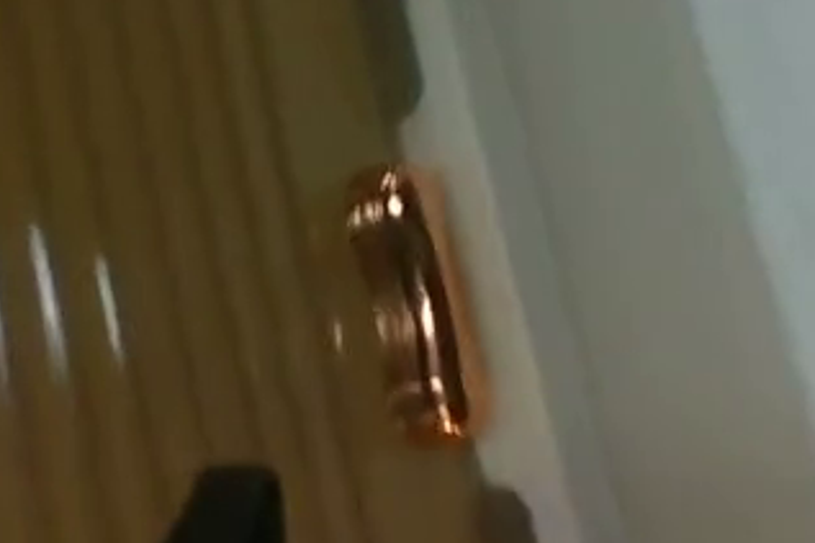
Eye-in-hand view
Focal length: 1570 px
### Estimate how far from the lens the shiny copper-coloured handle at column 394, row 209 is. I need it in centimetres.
25.1 centimetres

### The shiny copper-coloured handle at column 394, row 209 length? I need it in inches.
1.7 inches

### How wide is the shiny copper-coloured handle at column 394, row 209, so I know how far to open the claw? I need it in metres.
0.014 metres

